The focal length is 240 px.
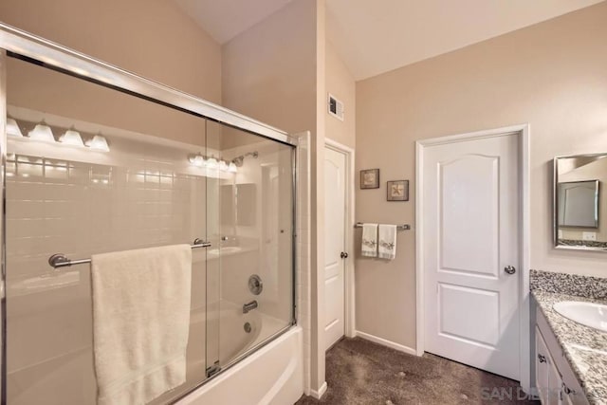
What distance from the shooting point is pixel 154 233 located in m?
1.92

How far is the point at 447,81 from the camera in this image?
217 centimetres

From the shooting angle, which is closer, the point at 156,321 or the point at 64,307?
the point at 156,321

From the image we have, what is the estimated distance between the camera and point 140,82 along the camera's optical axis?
1089 mm

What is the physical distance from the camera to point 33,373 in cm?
136

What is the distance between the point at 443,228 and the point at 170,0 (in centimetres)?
311

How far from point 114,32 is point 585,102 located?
338cm

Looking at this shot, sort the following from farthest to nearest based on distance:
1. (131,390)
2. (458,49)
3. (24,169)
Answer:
(458,49)
(24,169)
(131,390)

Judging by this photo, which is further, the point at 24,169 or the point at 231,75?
the point at 231,75

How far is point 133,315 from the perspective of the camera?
105 cm

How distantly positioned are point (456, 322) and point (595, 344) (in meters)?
1.13

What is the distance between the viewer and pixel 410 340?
2.31m

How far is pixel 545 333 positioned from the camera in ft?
4.93

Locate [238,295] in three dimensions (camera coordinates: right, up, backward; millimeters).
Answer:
(-544, -778, -2021)

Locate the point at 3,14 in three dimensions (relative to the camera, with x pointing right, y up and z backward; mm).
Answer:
(-1668, 1044, -1343)

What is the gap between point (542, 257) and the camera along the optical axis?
1.80 meters

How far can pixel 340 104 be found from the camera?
7.90 ft

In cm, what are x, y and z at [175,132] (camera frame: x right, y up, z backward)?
(-110, 60, -208)

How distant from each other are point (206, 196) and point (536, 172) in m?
2.59

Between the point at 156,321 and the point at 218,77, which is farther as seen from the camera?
the point at 218,77

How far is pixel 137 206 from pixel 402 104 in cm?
251

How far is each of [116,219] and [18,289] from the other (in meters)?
0.59

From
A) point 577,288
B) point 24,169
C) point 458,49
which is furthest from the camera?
point 458,49
